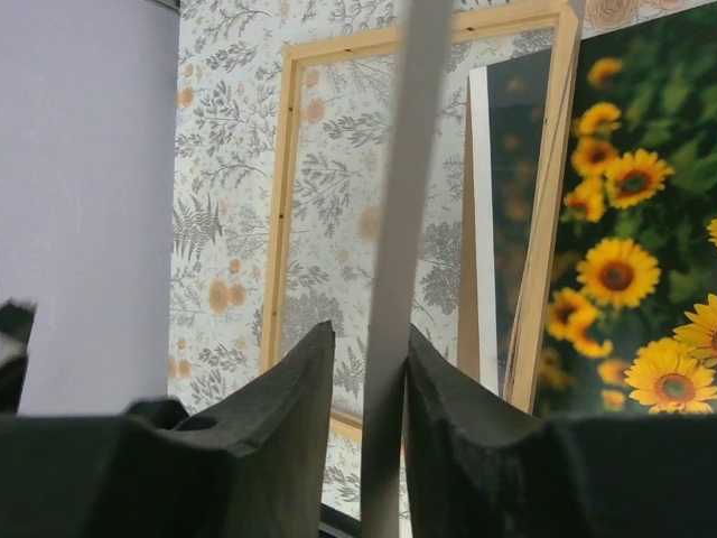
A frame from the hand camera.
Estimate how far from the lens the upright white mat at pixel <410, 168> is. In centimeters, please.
Its depth is about 11.7cm.
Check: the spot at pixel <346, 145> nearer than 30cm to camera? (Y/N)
N
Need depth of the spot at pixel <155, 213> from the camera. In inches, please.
Its depth is about 31.1in.
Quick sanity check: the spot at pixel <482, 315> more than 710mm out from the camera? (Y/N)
N
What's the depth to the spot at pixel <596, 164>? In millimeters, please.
Looks like 393mm.
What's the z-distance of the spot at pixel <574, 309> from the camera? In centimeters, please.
40.5cm from the camera.
